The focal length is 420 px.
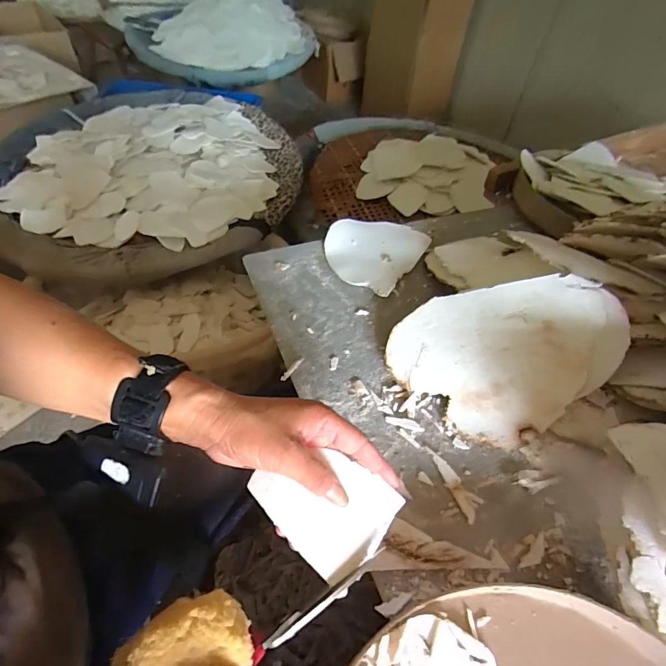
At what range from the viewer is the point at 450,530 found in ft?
1.215

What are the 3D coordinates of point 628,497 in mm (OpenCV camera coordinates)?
(216, 121, 309)

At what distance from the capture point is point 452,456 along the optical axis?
0.413 metres

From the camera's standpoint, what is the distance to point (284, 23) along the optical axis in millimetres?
2280

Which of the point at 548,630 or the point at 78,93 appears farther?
the point at 78,93

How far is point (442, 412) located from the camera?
0.438 meters

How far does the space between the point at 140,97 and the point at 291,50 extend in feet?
3.156

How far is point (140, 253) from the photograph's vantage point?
3.208ft

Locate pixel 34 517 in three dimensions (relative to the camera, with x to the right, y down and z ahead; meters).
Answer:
(-0.213, 0.132, 0.301)

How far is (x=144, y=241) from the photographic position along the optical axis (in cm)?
99.7

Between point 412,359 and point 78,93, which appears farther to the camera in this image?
point 78,93

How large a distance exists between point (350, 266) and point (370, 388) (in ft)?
0.614

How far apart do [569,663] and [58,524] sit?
38.9 cm

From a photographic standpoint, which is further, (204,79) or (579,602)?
(204,79)

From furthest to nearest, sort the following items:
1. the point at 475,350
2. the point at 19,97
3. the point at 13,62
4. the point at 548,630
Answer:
1. the point at 13,62
2. the point at 19,97
3. the point at 475,350
4. the point at 548,630

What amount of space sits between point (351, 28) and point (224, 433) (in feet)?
8.720

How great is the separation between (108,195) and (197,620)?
111.2 cm

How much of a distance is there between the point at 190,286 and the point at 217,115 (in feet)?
2.272

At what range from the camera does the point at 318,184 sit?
125.9 centimetres

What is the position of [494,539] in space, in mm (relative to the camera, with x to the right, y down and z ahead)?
(140, 179, 366)

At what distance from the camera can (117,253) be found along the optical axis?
969 mm

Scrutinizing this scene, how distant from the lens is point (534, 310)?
43.8cm

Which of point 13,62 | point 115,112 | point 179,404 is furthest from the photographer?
point 13,62
